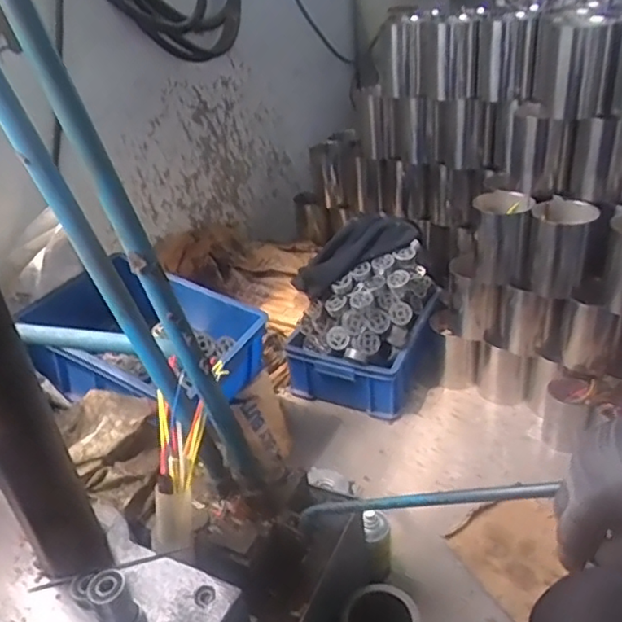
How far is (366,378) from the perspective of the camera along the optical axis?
133.8 cm

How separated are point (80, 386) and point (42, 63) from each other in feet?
2.451

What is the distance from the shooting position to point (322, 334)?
4.585 feet

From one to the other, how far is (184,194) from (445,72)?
0.762 metres

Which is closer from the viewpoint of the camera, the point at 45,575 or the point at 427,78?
the point at 45,575

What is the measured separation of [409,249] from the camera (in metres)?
1.386

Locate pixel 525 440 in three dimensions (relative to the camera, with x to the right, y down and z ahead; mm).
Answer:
(467, 283, 1292)

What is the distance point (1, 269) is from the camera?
1134 millimetres

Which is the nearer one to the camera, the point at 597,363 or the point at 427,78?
the point at 597,363

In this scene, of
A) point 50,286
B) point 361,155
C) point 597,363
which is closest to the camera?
point 50,286

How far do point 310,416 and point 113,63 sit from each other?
0.907 meters

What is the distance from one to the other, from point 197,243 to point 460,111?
783 millimetres

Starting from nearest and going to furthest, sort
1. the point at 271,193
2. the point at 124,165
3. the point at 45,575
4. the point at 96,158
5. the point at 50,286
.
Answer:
the point at 96,158, the point at 45,575, the point at 50,286, the point at 124,165, the point at 271,193

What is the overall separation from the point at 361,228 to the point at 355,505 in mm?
797

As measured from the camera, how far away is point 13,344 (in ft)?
1.620

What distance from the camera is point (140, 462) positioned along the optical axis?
0.804 m

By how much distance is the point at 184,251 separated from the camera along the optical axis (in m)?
1.638

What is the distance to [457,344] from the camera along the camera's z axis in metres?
1.382

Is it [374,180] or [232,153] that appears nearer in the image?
[374,180]

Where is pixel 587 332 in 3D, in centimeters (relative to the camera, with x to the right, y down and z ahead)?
(56.4, 4.4, 121.0)

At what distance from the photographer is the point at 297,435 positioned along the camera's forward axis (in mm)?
1322

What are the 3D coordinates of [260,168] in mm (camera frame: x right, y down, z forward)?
(-171, -487, 2023)

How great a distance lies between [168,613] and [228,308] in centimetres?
73.0
